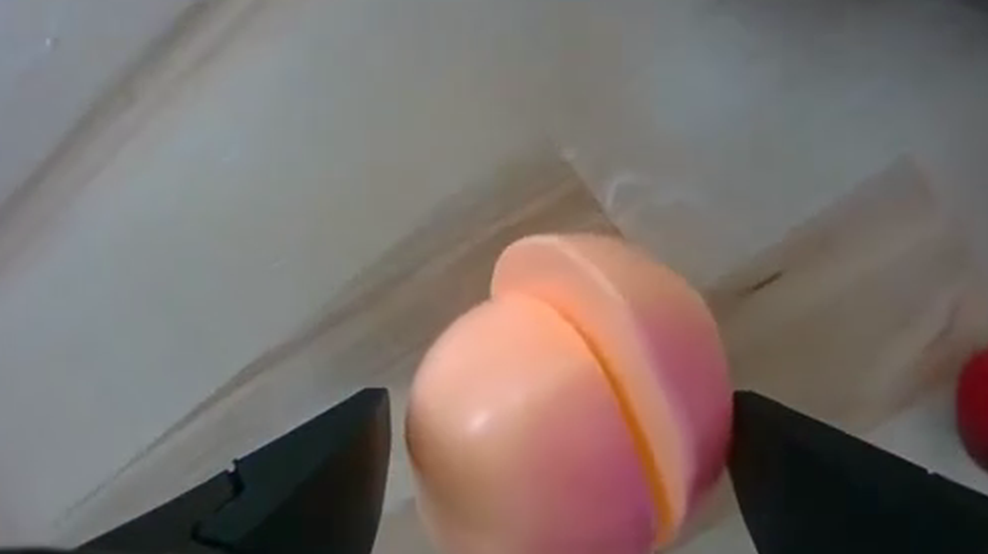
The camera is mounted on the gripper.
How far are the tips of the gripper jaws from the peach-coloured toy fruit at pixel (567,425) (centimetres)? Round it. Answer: ~2cm
